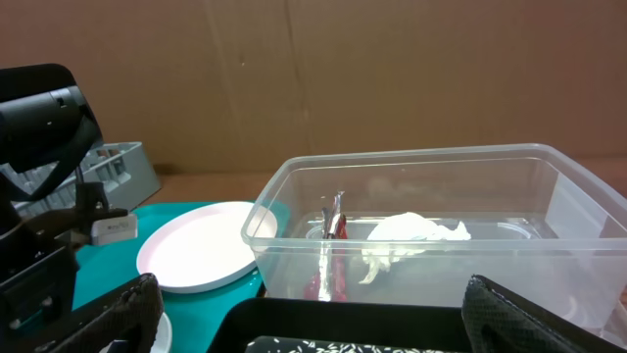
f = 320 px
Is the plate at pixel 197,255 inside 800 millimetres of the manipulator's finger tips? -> Yes
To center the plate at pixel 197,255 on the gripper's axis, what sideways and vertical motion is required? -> Left 152 millimetres and down 199 millimetres
